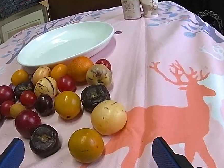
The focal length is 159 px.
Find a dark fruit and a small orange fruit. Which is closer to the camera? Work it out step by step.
Dark fruit: pixel (45, 140), depth ~ 18.0 cm
Small orange fruit: pixel (85, 145), depth ~ 15.3 cm
Depths: 15.3 < 18.0
Closer: small orange fruit
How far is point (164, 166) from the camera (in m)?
0.09
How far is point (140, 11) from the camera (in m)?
0.48
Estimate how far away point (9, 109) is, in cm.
24.8
